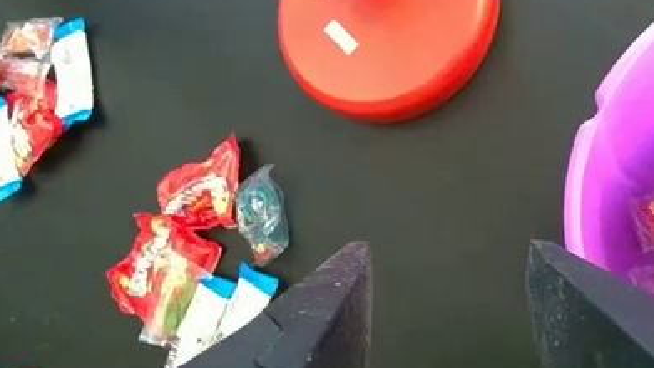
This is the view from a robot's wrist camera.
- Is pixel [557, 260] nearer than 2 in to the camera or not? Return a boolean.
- False
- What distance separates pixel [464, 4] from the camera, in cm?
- It's about 31.1 cm away.
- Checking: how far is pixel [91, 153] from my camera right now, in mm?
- Around 478 mm.
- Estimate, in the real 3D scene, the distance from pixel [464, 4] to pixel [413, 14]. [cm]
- Roughly 3.1 cm.
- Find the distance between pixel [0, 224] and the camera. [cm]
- Roughly 51.9 cm.
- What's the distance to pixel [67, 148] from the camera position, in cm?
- It's about 49.2 cm away.
